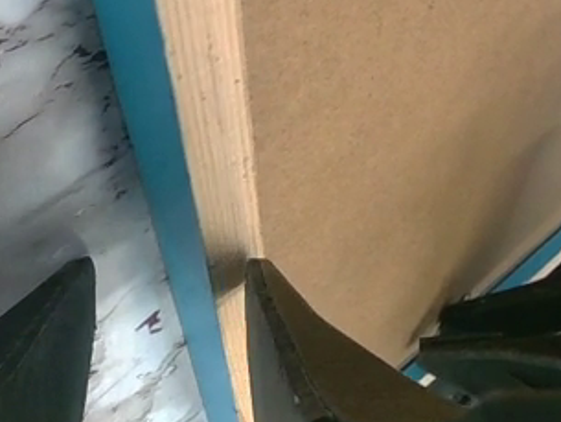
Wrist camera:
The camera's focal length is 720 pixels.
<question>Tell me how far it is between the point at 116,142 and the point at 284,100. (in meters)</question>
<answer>0.038 m</answer>
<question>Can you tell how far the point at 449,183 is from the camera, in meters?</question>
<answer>Around 0.241 m.</answer>
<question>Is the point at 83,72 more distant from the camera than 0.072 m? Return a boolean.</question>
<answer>True</answer>
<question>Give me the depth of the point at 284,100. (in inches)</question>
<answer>Depth: 6.0 in.</answer>
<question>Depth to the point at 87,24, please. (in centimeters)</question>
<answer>Roughly 11.1 cm from the viewpoint.</answer>
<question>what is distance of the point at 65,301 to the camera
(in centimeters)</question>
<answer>11.7 cm from the camera.</answer>
